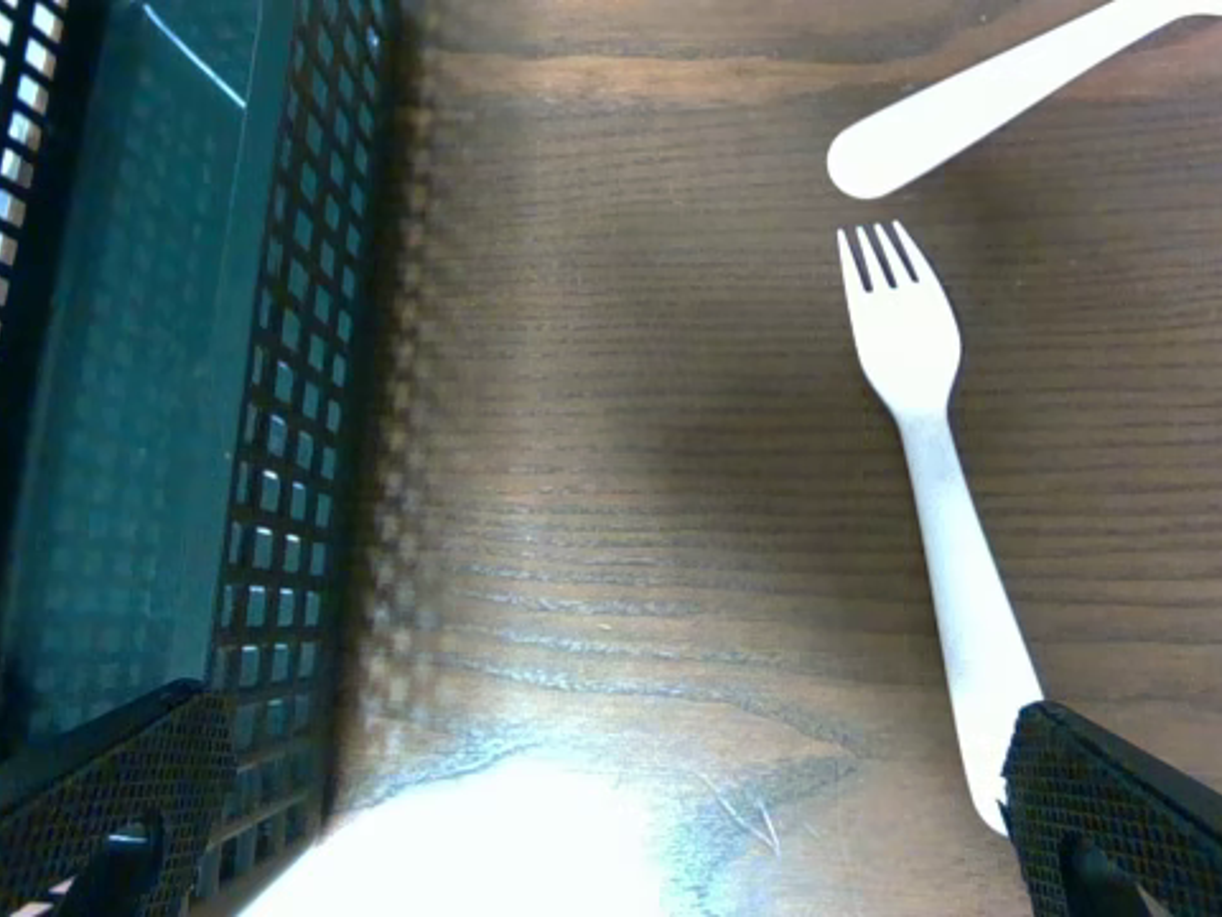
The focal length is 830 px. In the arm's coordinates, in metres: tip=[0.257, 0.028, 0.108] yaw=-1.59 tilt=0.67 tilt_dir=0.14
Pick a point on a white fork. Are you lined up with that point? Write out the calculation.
White fork: at (905, 322)
Where the gripper would land if lowered vertically: (670, 698)
Error right in the picture ≈ 0.062 m
Error up in the picture ≈ 0.095 m
Picture right, in the arm's axes = (cos(yaw), sin(yaw)) = (cos(-1.59), sin(-1.59)) = (-0.019, -1.000)
Picture up, in the arm's axes = (-sin(yaw), cos(yaw)) = (1.000, -0.019)
Move = error right × picture right + error up × picture up = 0.062 × (-0.019, -1.000) + 0.095 × (1.000, -0.019) = (0.094, -0.064) m
Goal = tip + move = (0.257, 0.028) + (0.094, -0.064) = (0.351, -0.036) m
Distance to move = √(0.094² + (-0.064)²) = 0.114 m
Lined up (within 0.02 m)? 0.114 ≥ 0.02, so no
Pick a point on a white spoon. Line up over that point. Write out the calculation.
White spoon: at (927, 128)
Where the gripper would land if lowered vertically: (670, 698)
Error right in the picture ≈ 0.074 m
Error up in the picture ≈ 0.154 m
Picture right, in the arm's axes = (cos(yaw), sin(yaw)) = (cos(-1.59), sin(-1.59)) = (-0.019, -1.000)
Picture up, in the arm's axes = (-sin(yaw), cos(yaw)) = (1.000, -0.019)
Move = error right × picture right + error up × picture up = 0.074 × (-0.019, -1.000) + 0.154 × (1.000, -0.019) = (0.153, -0.077) m
Goal = tip + move = (0.257, 0.028) + (0.153, -0.077) = (0.410, -0.049) m
Distance to move = √(0.153² + (-0.077)²) = 0.171 m
Lined up already (within 0.02 m)? 0.171 ≥ 0.02, so no
